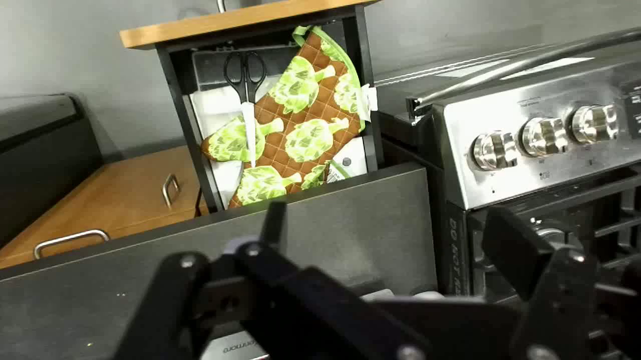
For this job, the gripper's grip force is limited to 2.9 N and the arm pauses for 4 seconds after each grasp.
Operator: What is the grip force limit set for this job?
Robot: The grip force is limited to 2.9 N.
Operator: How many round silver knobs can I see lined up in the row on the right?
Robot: Three knobs
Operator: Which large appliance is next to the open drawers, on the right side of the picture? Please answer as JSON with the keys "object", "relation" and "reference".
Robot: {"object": "stove", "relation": "next to", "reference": "open drawers"}
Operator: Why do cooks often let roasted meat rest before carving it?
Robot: Resting helps the meat hold on to its juices when it is cut.
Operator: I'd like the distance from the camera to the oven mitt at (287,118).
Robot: 51.8 cm
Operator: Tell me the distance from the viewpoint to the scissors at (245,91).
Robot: 51.1 cm
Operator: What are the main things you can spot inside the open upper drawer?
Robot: Scissors and a patterned oven mitt
